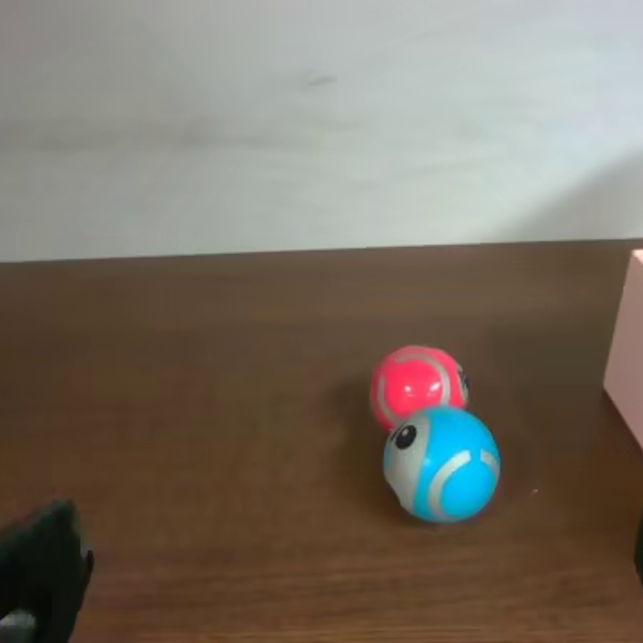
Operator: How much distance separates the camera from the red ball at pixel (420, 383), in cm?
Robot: 32.9 cm.
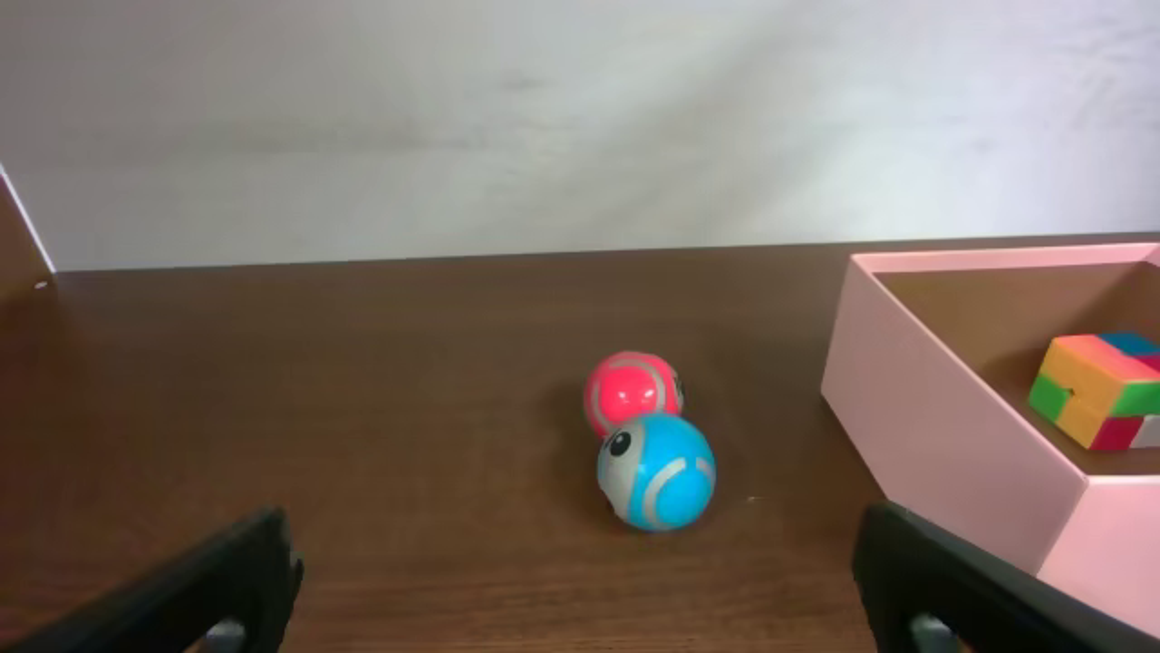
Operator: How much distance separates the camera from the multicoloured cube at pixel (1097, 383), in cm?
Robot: 33.2 cm.
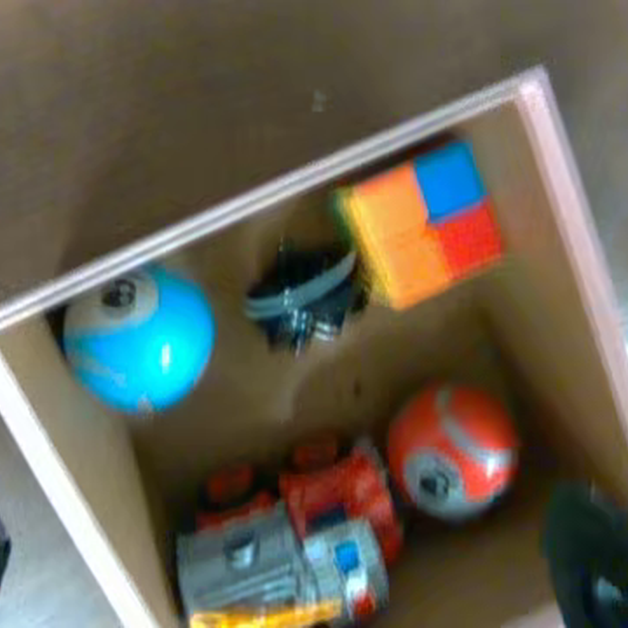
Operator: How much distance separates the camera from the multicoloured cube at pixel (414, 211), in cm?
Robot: 22.4 cm.
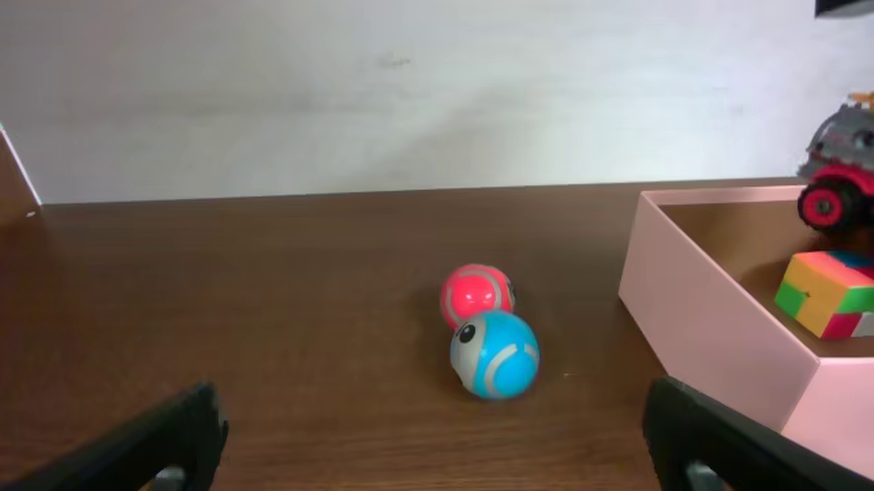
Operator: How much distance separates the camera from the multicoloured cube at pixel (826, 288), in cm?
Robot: 33.2 cm.
